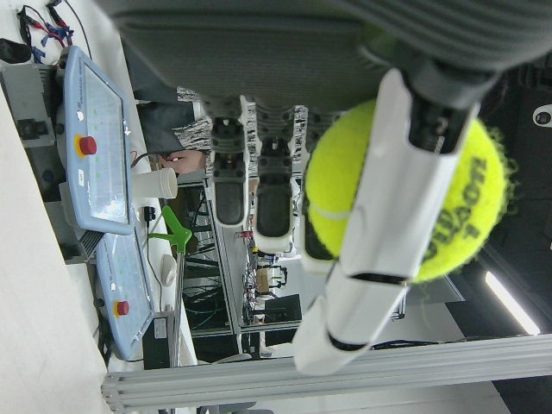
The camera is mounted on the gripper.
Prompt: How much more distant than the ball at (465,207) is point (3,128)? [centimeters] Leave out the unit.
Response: 37.4

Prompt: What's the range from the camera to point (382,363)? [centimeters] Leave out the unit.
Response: 60.3

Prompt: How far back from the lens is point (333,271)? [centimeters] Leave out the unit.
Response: 9.7

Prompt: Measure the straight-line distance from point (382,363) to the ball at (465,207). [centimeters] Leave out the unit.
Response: 57.5

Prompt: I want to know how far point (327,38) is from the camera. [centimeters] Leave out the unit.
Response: 7.8

